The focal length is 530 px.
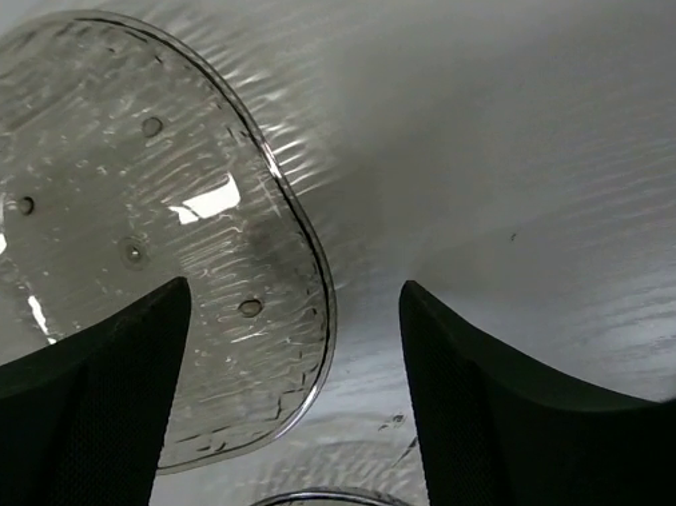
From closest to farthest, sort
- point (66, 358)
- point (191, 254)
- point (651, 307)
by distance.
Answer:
point (66, 358), point (651, 307), point (191, 254)

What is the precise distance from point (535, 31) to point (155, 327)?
0.114 metres

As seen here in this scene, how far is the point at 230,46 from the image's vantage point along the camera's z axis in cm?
14.4

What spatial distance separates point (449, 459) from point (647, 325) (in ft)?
0.258

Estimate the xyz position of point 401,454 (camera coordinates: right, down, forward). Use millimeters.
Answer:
(21, 66, 177)

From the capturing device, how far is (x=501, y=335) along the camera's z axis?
154 mm

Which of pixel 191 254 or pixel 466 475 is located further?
pixel 191 254

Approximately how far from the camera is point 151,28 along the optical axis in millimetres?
147

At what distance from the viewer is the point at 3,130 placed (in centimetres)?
17.3

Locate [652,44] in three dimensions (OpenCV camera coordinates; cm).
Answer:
(7.2, -4.8, 12.0)

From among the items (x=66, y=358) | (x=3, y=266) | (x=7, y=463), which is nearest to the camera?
(x=7, y=463)

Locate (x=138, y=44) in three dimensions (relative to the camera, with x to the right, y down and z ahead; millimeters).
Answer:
(-60, -62, 150)

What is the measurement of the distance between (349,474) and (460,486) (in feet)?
0.337

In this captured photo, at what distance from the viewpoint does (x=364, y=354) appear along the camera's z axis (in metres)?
0.168

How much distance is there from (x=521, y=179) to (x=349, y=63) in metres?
0.055

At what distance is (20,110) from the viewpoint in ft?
0.552

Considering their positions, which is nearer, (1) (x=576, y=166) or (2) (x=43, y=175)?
(1) (x=576, y=166)

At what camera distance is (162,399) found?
0.125 meters

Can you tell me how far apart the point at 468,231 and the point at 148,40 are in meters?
0.108

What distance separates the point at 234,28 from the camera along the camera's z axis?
142mm

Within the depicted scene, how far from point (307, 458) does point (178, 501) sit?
6.5 centimetres

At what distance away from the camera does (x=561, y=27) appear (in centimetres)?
12.3

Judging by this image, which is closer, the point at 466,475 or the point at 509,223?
the point at 466,475
